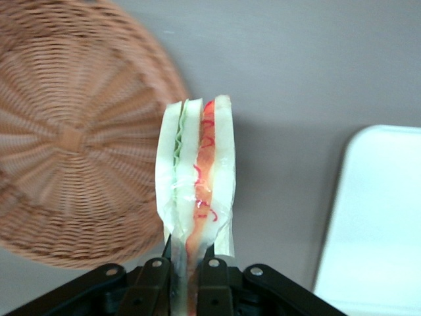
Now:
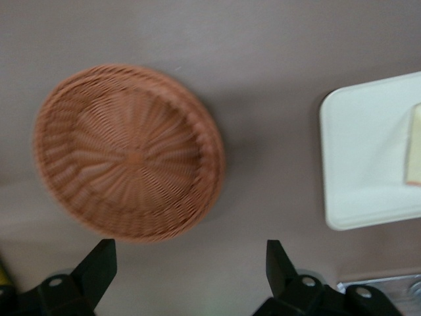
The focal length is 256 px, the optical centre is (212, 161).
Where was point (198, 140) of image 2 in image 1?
hidden
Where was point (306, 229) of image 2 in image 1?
hidden
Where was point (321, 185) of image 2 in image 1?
[318, 248]
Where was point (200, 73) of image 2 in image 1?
[197, 48]
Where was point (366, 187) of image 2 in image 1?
[376, 268]
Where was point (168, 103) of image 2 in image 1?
[141, 76]
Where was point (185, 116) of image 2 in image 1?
[159, 102]
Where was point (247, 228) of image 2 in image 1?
hidden
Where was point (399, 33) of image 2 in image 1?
out of view
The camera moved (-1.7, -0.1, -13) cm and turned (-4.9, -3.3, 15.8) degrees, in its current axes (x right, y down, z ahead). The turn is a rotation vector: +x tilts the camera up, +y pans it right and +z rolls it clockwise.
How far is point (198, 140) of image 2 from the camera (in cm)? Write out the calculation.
In image 1: hidden, so can't triangulate
Estimated depth ≈ 41.3 cm
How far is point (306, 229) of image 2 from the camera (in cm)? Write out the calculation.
In image 1: hidden, so can't triangulate
Estimated depth ≈ 49.7 cm
